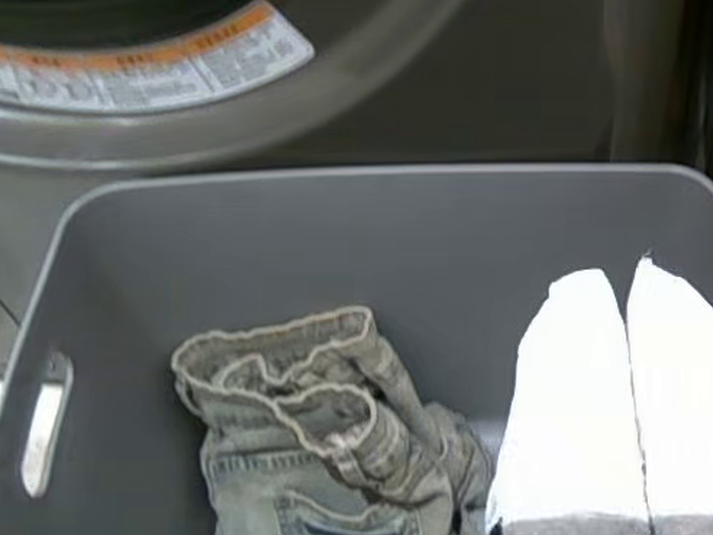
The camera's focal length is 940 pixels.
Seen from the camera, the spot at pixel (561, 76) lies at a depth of 49 cm.
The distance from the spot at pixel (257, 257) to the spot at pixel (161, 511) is 18 cm.
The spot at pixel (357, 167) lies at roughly 55 cm from the camera.
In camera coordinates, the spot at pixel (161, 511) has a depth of 63 cm.
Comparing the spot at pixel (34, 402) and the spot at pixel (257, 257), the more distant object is the spot at pixel (257, 257).
